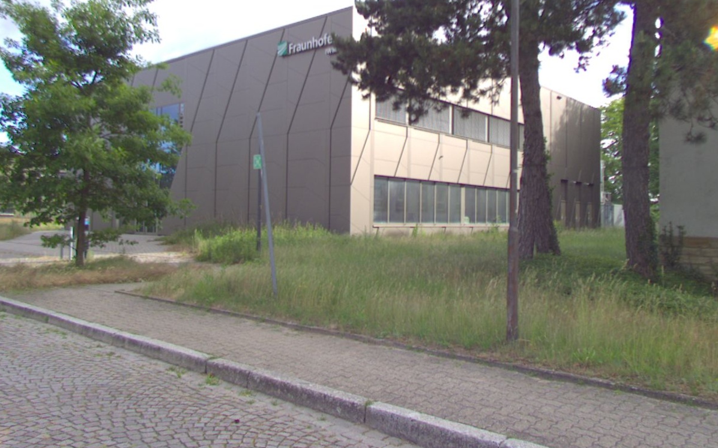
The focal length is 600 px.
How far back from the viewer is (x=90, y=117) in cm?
1344

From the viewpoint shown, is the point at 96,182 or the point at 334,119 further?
the point at 334,119

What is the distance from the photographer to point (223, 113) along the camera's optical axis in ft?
99.5

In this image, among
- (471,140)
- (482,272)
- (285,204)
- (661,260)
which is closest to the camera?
(482,272)

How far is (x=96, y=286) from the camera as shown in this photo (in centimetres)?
1187

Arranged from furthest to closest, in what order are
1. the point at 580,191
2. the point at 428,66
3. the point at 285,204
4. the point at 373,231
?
the point at 580,191, the point at 285,204, the point at 373,231, the point at 428,66

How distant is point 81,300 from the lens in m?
9.82

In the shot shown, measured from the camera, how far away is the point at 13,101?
44.1ft

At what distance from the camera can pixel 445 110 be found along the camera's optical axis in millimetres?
11713

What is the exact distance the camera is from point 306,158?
2653 cm

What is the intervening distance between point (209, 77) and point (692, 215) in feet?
78.2

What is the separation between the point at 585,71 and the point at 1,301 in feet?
56.4

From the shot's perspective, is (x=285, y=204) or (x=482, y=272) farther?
(x=285, y=204)

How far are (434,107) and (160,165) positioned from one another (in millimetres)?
6857

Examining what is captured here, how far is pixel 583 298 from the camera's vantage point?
28.8ft

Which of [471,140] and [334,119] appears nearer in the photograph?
[334,119]

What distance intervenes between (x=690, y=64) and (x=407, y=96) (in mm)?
4900

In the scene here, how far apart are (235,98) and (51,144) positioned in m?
17.9

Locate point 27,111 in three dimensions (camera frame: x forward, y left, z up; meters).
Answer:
(12.72, 7.15, 2.36)

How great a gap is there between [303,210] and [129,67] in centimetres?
1303

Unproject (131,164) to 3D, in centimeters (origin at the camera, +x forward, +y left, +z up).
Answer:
(1335, 512, 131)

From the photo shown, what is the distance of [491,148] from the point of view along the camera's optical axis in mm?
33962

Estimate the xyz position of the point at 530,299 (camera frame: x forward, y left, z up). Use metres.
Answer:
(9.11, -2.59, -1.10)
